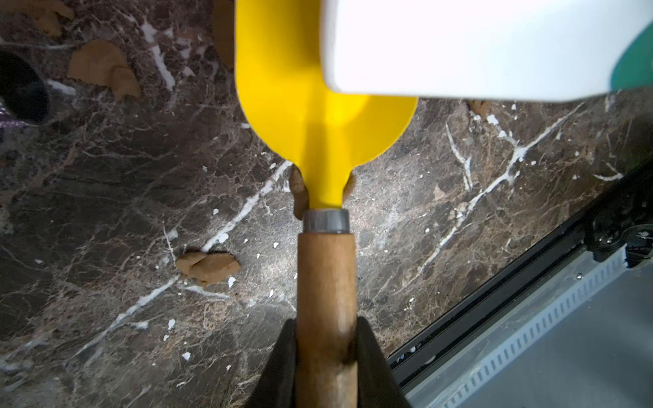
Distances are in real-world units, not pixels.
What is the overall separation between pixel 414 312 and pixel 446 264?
60 millimetres

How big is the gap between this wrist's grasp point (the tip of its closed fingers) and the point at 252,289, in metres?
0.117

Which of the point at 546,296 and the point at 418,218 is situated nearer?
the point at 418,218

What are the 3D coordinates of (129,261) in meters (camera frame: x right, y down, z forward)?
(-0.139, 0.043, 0.167)

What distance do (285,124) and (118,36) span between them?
0.474ft

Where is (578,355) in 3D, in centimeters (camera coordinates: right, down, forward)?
(38.4, 21.9, 34.0)

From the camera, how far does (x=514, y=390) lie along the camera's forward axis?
1.028ft

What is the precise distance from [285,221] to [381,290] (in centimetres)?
11.9

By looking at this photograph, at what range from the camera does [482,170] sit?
0.772 ft

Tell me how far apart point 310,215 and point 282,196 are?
0.111m

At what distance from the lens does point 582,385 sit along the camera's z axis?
1.173 ft

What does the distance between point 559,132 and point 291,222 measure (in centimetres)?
30.9

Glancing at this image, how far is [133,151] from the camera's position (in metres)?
0.156

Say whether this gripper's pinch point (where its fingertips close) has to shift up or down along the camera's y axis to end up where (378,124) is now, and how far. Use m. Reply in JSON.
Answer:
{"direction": "up", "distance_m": 0.078}

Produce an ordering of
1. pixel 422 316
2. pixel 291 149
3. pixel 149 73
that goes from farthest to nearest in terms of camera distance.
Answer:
pixel 422 316 → pixel 149 73 → pixel 291 149

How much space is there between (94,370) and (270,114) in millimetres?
234

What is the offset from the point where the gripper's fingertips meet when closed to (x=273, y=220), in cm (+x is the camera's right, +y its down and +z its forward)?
(-3.9, -3.3, 9.4)

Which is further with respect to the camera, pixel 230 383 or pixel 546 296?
pixel 546 296

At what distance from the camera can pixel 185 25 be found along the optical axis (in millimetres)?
151

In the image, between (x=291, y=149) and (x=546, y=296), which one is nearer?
(x=291, y=149)

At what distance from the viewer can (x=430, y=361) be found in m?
0.270

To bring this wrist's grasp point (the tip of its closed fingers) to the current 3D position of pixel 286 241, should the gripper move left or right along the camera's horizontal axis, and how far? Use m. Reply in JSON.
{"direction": "left", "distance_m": 0.029}

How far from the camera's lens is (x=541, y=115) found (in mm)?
243

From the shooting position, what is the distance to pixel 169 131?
159 millimetres

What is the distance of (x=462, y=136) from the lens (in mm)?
222

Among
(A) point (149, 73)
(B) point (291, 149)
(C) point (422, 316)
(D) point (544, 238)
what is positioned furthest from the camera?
(D) point (544, 238)

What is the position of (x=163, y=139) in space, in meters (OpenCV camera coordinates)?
(-0.109, -0.038, 0.159)
